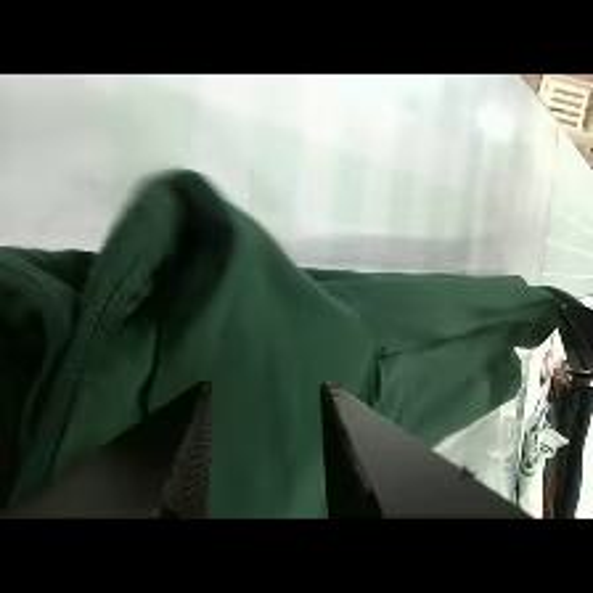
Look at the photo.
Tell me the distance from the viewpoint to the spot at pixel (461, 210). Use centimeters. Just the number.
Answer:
53.6
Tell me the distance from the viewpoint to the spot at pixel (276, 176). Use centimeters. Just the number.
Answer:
29.4
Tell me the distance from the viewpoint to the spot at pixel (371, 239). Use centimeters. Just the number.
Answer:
39.0
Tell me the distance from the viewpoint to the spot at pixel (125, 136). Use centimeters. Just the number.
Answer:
21.5
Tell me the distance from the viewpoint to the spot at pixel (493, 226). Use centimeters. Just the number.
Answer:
62.9
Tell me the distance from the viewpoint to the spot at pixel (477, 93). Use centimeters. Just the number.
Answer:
53.4
